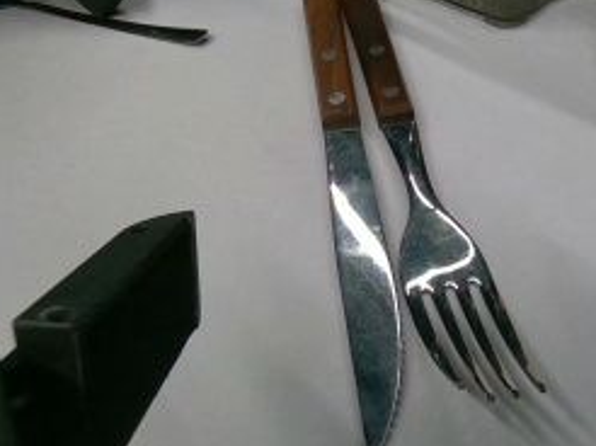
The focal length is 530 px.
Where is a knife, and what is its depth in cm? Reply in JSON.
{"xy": [362, 253], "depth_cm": 15.1}
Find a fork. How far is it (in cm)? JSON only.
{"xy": [444, 265], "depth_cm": 14.5}
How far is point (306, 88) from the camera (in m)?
0.207
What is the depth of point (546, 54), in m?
0.205
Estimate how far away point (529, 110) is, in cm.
18.5
